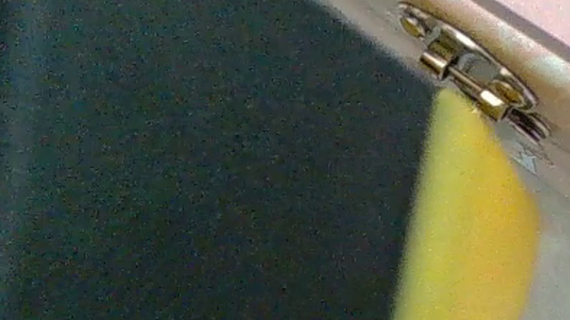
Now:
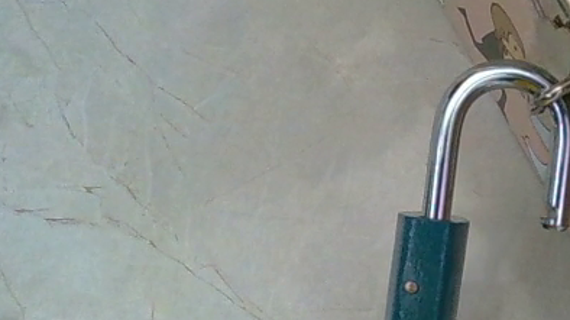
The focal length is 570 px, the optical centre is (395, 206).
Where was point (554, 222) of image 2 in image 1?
moved
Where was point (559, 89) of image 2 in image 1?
moved
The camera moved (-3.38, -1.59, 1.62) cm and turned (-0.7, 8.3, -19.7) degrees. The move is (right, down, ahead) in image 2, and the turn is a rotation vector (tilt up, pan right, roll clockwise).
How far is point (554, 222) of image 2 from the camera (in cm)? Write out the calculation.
In image 1: it moved, so can't triangulate
Depth ≈ 8.4 cm
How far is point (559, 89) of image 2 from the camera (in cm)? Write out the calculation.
In image 1: it moved, so can't triangulate
Depth ≈ 7.4 cm
